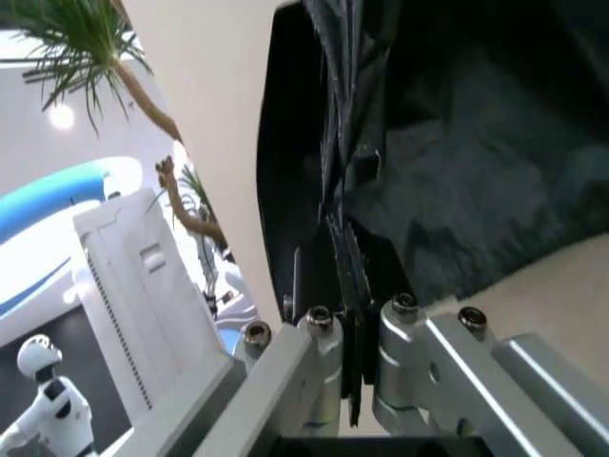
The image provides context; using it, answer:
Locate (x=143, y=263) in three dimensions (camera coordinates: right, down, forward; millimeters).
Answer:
(-561, 90, 1089)

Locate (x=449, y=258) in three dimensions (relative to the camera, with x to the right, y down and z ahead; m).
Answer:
(0.154, 0.023, 0.316)

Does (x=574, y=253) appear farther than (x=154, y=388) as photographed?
No

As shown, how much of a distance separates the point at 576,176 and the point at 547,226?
0.038 metres

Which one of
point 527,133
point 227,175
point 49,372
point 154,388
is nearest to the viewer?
point 527,133

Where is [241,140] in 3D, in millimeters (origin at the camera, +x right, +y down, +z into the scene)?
(-105, -118, 542)

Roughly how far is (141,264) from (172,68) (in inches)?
25.58

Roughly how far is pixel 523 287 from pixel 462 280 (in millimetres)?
57

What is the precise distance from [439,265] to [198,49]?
0.490 metres

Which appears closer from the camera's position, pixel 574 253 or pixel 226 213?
pixel 574 253

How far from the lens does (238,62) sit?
19.57 inches

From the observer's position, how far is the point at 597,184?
23.7 centimetres

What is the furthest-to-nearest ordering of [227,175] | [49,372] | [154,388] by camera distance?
[49,372]
[154,388]
[227,175]

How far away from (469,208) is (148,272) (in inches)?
42.14

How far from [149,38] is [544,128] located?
2.304 ft

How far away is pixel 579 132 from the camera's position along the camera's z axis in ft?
0.781

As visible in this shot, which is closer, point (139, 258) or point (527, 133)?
point (527, 133)

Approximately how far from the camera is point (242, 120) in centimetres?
52.8

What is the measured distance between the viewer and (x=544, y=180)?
0.848ft

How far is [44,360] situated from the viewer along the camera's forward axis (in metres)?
1.792

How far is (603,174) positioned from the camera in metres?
0.233

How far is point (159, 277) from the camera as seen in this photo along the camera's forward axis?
1108 mm

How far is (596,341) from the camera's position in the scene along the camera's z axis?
27.3 centimetres
